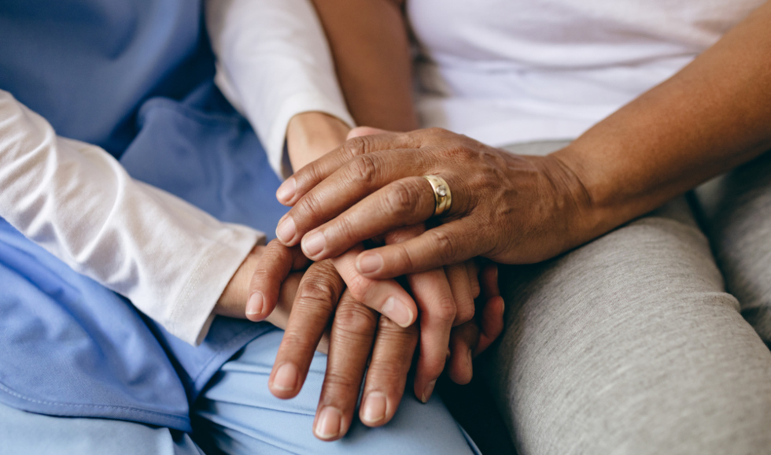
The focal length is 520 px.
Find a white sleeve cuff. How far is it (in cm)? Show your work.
Location: (209, 282)
Opposite edges: (178, 336), (244, 227)
Apparent size = √((244 - 178)² + (336 - 227)²) = 127 px
Real size ≈ 7.5 cm
Distance = focal length · real size / apparent size = 520 · 7.5 / 127 = 30.7 cm
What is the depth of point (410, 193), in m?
0.276
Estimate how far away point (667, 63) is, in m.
0.419
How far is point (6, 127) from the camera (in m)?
0.289
